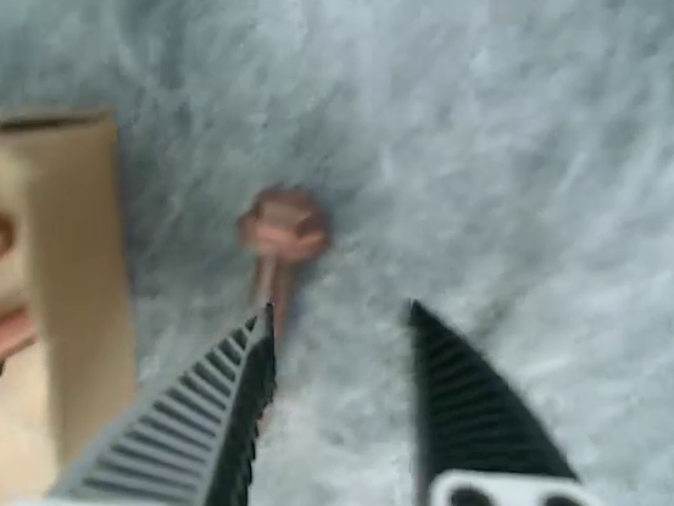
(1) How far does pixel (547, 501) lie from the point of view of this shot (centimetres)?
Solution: Measured from the camera, pixel (547, 501) is 7.4 cm away.
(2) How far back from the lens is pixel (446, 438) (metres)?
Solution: The camera is separated from pixel (446, 438) by 0.090 m.
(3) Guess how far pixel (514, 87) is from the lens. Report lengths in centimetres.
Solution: In this image, the depth of pixel (514, 87) is roughly 10.6 cm.
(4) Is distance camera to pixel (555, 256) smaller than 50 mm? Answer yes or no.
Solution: no
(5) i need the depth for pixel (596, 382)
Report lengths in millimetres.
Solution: In this image, the depth of pixel (596, 382) is roughly 126 mm.
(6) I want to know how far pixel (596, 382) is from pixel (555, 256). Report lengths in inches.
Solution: The Euclidean distance from pixel (596, 382) to pixel (555, 256) measures 1.3 in.
